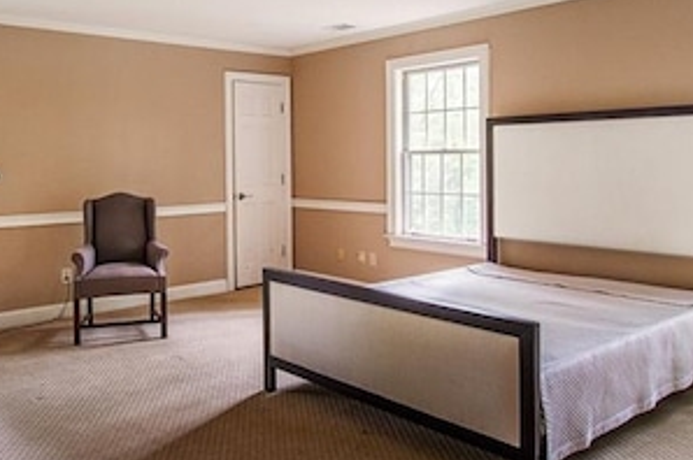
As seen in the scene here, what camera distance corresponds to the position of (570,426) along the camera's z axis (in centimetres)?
276

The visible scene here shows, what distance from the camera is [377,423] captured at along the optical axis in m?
3.36

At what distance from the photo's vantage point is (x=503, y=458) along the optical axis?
9.61 feet

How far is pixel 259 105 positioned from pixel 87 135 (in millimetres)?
1757

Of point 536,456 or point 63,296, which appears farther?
point 63,296

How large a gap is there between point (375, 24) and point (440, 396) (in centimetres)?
353

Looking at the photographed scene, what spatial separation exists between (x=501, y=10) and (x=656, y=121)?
1.43m

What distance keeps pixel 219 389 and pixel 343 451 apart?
3.37 ft

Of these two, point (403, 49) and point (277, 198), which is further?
point (277, 198)

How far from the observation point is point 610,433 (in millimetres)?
3307

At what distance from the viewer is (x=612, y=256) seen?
4498 millimetres

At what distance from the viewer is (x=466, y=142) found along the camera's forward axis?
17.6 ft

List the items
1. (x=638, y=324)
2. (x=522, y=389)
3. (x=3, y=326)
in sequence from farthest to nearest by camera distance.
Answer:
1. (x=3, y=326)
2. (x=638, y=324)
3. (x=522, y=389)

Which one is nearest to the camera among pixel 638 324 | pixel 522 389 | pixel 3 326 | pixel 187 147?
pixel 522 389

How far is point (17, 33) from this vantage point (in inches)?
192

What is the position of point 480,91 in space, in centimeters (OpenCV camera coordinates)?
(102, -109, 513)

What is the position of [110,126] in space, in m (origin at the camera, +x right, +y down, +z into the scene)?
(-2.02, -0.89, 5.48)

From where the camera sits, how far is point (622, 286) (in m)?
4.12

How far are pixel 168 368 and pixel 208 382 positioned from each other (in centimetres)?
37

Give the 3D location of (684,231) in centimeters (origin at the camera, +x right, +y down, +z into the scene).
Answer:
(197, -2, 408)

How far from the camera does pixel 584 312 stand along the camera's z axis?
3.54 meters

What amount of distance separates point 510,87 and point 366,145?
60.0 inches

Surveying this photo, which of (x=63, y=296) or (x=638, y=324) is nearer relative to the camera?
(x=638, y=324)
